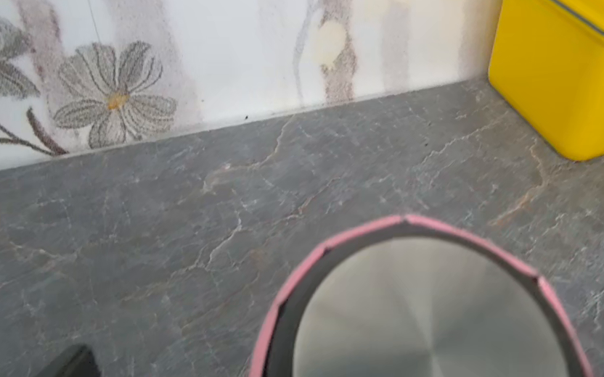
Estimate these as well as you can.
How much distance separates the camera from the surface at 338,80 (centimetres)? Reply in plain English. The camera sees the surface at 338,80 at a depth of 49.8 centimetres.
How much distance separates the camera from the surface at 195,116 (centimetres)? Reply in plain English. The camera sees the surface at 195,116 at a depth of 48.2 centimetres.
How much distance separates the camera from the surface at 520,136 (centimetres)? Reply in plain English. The camera sees the surface at 520,136 at a depth of 44.6 centimetres.
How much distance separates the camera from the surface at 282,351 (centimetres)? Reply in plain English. The camera sees the surface at 282,351 at a depth of 9.0 centimetres.
